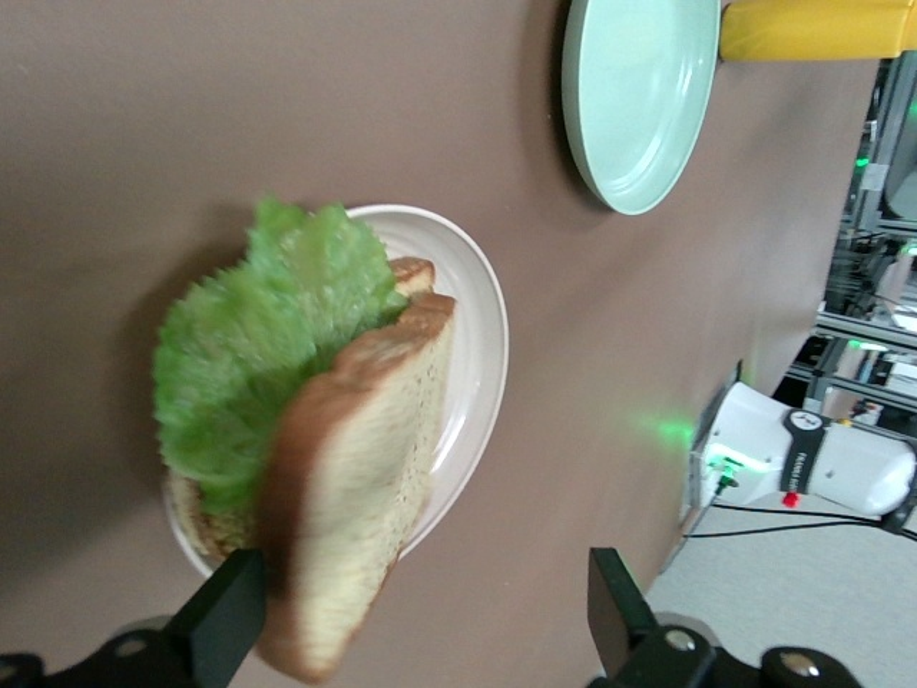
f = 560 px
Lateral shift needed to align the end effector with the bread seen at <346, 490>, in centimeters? 2.3 cm to the left, roughly.
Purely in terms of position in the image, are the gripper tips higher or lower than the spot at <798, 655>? In the image, the gripper tips appear higher than the spot at <798, 655>.
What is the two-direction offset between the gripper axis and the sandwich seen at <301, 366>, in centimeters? In the end effector's frame, pointing the fingers straight at the sandwich seen at <301, 366> calls for a shift of 4.4 cm to the left and 5.5 cm up.
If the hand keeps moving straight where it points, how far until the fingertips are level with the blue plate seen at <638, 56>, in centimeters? Approximately 24.8 cm.
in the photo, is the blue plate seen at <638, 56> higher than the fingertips Yes.
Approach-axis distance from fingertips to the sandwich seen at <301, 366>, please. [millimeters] Estimated 28 mm.
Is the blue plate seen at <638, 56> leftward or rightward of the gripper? Right for the blue plate seen at <638, 56>.
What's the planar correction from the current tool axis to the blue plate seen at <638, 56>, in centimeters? The in-plane displacement from the gripper axis to the blue plate seen at <638, 56> amounts to 13.4 cm to the right and 24.9 cm up.
